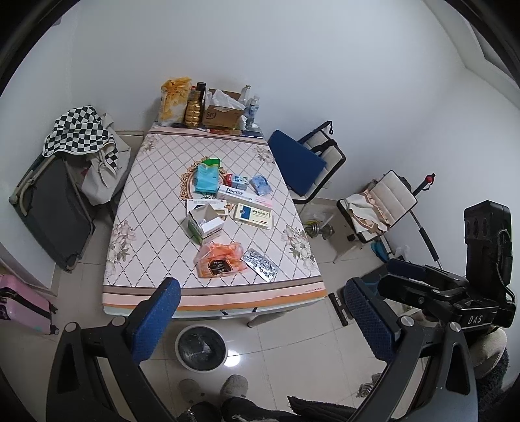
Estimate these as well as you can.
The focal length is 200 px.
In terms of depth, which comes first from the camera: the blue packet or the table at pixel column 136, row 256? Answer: The table.
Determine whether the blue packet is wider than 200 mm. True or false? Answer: false
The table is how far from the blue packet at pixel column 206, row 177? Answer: The distance is about 381 mm.
